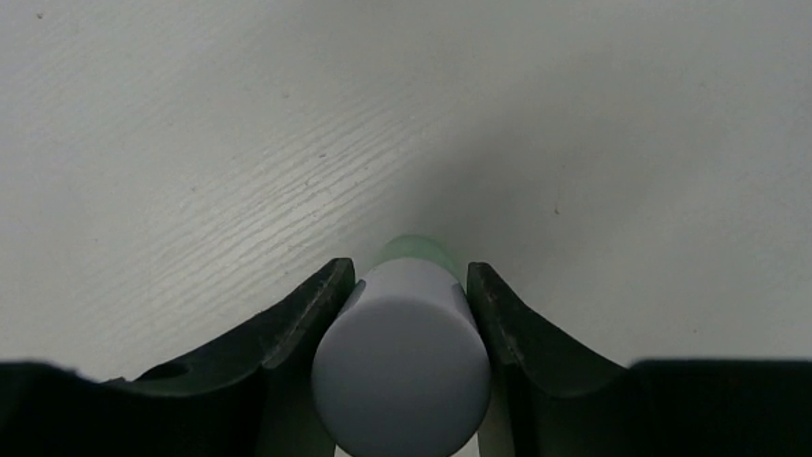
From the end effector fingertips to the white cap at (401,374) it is 60 mm.
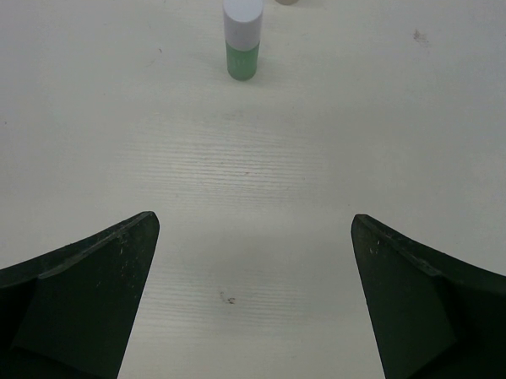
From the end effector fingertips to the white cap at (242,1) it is 171 mm.
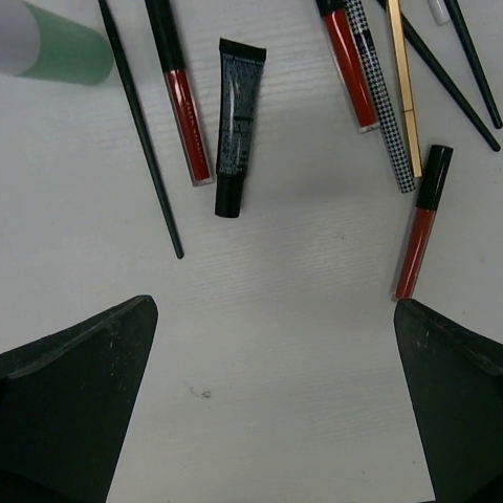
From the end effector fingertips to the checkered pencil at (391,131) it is 141 mm.
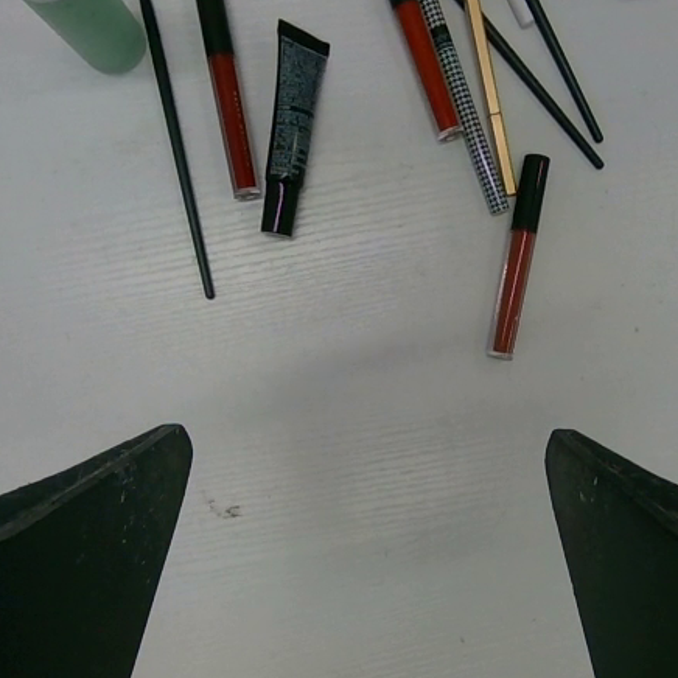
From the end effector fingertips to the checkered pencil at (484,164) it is 198 mm.
